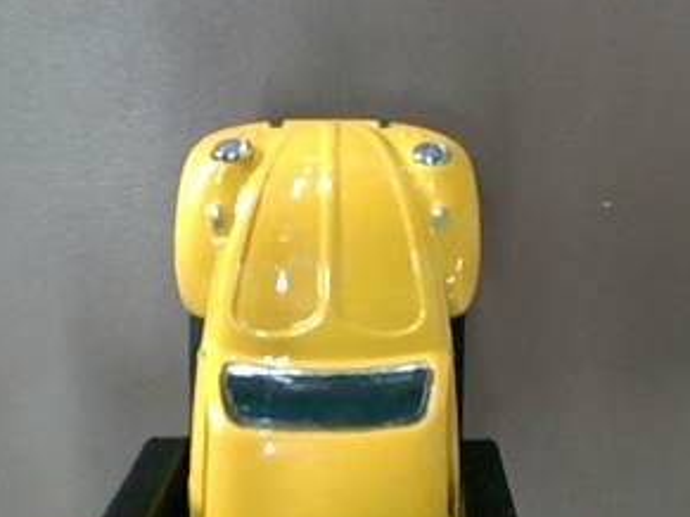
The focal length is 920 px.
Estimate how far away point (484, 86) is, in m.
0.191
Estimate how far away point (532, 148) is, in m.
0.192
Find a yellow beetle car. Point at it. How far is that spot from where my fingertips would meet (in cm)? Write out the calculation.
Where the fingertips would meet: at (319, 486), depth ≈ 16.4 cm
Yellow beetle car: at (326, 233), depth ≈ 13.1 cm
Ahead = object depth - fingertip depth = 13.1 - 16.4 = -3.3 cm
Right of the fingertips ≈ 0.3 cm
Down from the fingertips ≈ -4.9 cm
Distance = √(ahead² + right² + down²) = √((-3.3)² + 0.3² + (-4.9)²) = 5.9 cm
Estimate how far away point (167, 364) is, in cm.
18.9
